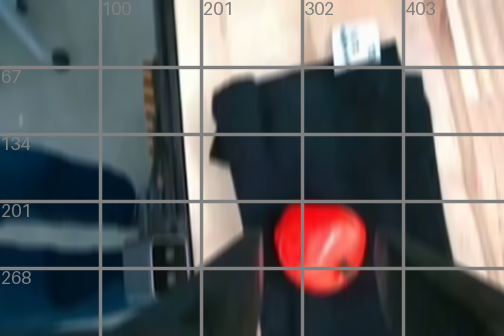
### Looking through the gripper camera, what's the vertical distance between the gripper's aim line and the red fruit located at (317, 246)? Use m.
0.070 meters down

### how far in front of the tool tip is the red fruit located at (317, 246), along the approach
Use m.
0.118 meters

